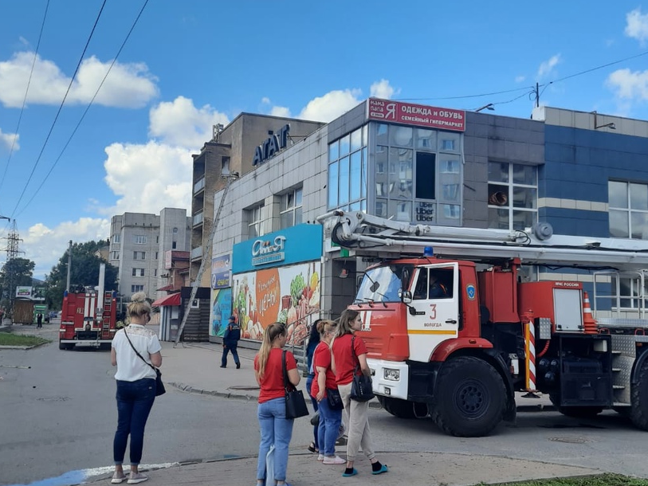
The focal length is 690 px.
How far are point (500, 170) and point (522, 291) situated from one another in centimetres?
1302

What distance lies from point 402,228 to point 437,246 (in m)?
0.69

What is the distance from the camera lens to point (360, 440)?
24.4 ft

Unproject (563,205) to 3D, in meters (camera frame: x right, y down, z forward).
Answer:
(8.40, -1.33, 24.00)

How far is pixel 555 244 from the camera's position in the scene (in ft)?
40.9

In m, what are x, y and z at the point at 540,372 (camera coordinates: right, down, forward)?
(3.52, 2.10, 11.17)

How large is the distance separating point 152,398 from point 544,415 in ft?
29.4

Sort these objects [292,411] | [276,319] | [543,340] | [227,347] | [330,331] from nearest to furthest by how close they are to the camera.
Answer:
1. [292,411]
2. [330,331]
3. [543,340]
4. [227,347]
5. [276,319]

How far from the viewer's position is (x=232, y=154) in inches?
1741

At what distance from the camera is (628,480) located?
7183 mm

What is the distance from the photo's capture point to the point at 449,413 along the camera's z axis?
10046 mm

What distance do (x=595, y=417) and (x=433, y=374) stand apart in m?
4.73

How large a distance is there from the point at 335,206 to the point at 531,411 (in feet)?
37.0

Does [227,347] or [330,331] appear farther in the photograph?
[227,347]

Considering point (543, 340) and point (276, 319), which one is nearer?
point (543, 340)

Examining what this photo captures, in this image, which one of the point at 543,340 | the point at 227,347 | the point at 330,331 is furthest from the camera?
the point at 227,347

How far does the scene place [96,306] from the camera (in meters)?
31.2

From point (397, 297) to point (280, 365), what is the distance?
4285 mm

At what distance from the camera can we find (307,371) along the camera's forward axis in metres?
13.5

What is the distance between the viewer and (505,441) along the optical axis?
10080mm

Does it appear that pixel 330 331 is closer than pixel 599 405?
Yes

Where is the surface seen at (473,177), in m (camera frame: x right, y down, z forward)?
(4.89, -2.16, 22.51)

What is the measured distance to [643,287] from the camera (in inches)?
529
